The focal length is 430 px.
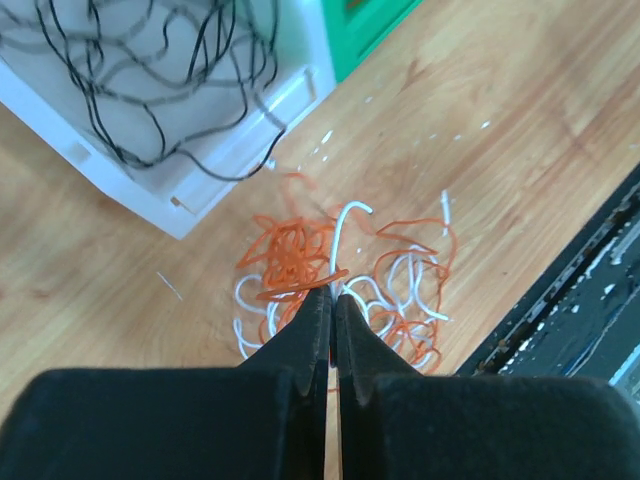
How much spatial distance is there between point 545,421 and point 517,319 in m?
0.37

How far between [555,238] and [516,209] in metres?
0.05

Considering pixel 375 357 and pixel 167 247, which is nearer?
pixel 375 357

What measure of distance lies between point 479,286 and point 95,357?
273mm

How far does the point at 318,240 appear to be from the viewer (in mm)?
284

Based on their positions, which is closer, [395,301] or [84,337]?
[84,337]

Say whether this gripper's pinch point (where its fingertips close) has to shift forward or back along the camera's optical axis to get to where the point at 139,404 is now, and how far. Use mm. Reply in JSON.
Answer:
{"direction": "back", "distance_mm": 116}

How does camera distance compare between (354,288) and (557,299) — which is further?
(557,299)

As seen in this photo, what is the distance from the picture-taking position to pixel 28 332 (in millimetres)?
237

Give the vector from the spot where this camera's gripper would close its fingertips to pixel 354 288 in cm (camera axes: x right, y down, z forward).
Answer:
(1.9, 1.4, 15.1)

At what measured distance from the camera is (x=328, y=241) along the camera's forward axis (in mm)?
287

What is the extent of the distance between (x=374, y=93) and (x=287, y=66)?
0.238ft

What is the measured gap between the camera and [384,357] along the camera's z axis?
0.283 feet

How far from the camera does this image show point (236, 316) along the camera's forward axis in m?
0.28

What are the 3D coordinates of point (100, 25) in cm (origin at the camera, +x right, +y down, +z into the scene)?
(-11.0, -10.7, 21.9)

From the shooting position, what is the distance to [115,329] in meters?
0.25

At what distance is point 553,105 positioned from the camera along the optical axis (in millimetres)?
334

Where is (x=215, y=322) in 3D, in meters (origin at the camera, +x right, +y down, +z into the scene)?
(-0.065, 0.052, 0.272)

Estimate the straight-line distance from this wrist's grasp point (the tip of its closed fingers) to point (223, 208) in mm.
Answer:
134

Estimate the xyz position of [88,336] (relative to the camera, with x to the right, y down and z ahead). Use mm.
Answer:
(-132, 55, 248)

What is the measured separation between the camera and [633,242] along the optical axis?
0.40 metres

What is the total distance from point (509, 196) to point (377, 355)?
0.946ft

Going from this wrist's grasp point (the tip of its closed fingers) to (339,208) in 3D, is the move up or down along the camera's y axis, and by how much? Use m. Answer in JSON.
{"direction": "up", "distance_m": 0.041}

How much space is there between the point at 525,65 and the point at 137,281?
310mm

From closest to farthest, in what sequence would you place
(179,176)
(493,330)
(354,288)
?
(179,176) → (354,288) → (493,330)

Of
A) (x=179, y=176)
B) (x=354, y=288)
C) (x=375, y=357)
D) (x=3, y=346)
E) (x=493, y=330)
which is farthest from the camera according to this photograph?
(x=493, y=330)

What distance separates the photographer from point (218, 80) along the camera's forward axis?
243 millimetres
